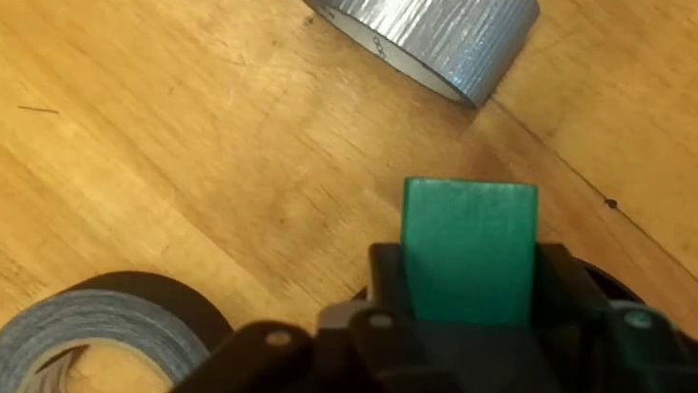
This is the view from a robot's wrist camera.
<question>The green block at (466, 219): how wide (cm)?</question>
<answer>3.1</answer>
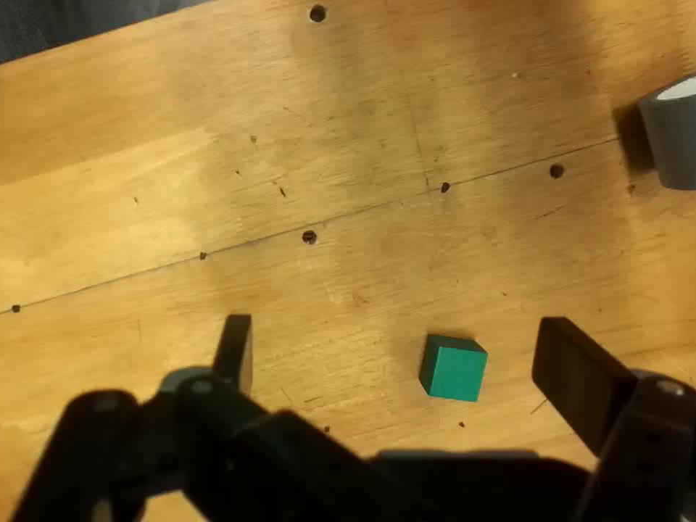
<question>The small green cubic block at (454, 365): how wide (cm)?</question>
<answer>3.8</answer>
